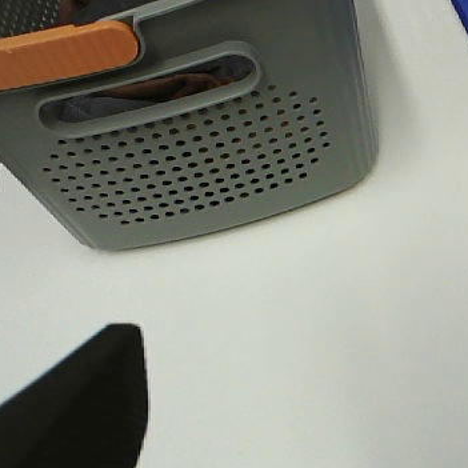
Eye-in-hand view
How far is the orange handle near (16, 59) in front of your fingers, counting only the gripper's forward direction, in cm?
Answer: 22.0 centimeters.
How far must the arm move sideways so the gripper is aligned with the orange handle near (16, 59), in cm?
Answer: Left 14.8 centimeters.
